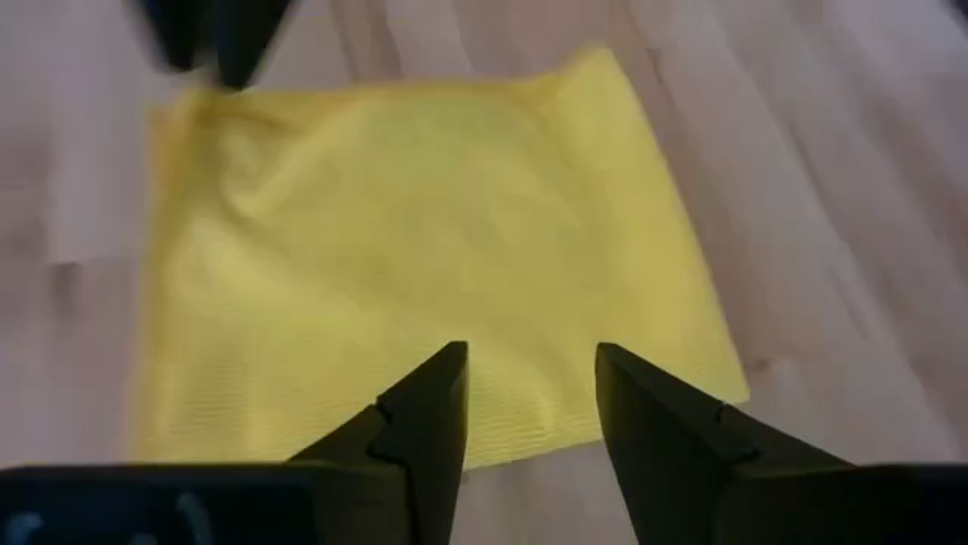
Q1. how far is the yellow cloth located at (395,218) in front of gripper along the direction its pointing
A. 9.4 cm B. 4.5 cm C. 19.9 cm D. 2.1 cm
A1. A

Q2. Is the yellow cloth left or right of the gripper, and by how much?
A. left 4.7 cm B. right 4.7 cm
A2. A

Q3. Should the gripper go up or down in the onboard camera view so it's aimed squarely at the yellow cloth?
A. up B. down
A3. A

